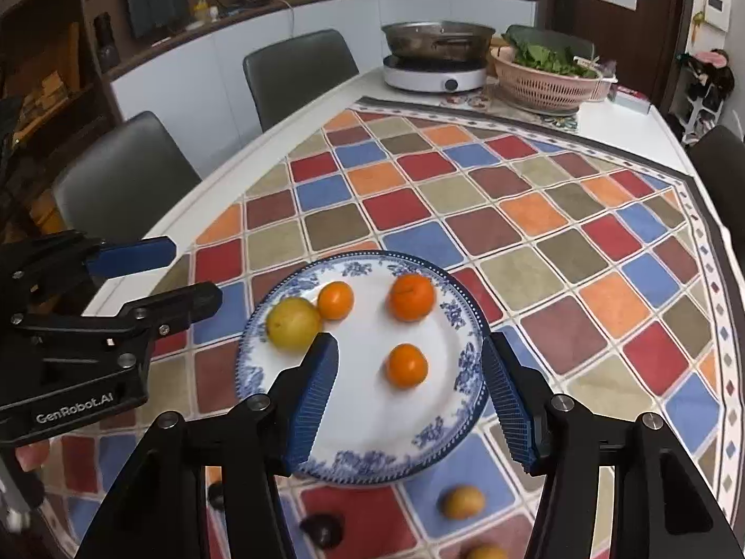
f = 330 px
Query: Given the location of the large orange at 409,299, what camera-frame translation (left/right, up/down, forward/back) would bring the dark fruit at 329,524 to it? I need it in cm. Use signs: + is right and up and forward.
Result: [5.2, 14.0, 11.4]
Query: To put the yellow-green fruit at 294,321 where the large orange at 409,299 is, should it go right or left in the photo?
Result: right
Query: Is the dark fruit at 329,524 closer to the camera or farther from it than the yellow-green fruit at 294,321?
Result: closer
